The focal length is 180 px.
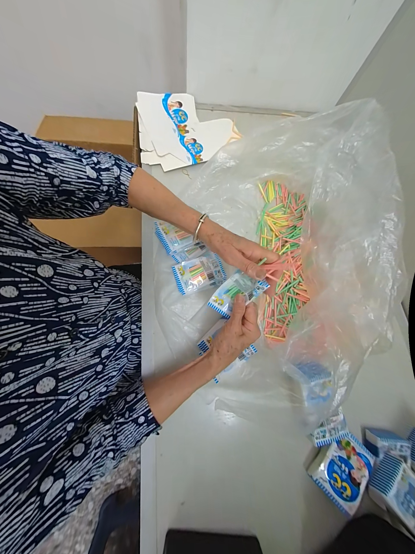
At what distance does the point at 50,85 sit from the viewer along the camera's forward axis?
2.145 feet

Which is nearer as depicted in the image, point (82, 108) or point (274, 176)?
point (274, 176)

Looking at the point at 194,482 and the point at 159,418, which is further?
the point at 194,482

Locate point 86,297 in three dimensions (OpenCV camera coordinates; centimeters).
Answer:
(-16.8, 2.8, 24.8)

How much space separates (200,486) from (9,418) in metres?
0.330

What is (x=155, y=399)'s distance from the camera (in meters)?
0.276

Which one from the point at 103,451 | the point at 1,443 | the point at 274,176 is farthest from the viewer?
the point at 274,176

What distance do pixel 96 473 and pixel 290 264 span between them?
0.487m

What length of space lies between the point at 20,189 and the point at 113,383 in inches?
11.19

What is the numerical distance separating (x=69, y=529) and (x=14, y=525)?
111.1cm

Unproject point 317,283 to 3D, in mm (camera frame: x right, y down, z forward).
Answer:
(209, 13, 340)

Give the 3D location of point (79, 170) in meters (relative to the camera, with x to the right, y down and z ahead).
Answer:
(-0.169, -0.141, 0.235)

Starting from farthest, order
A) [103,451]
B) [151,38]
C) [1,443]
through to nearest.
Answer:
[151,38]
[103,451]
[1,443]

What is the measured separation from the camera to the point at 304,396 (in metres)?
0.320

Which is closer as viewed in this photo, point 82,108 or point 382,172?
point 382,172

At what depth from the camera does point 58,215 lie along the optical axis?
280 mm

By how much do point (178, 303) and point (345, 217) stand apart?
35.3cm

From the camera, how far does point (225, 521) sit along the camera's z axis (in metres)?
0.298

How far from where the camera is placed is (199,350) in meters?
0.357

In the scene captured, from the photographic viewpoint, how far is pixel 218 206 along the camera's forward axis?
1.485 ft

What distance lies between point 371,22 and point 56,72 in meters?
0.979

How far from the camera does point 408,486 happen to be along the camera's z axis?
30.4 centimetres

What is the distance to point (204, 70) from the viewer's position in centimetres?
53.6
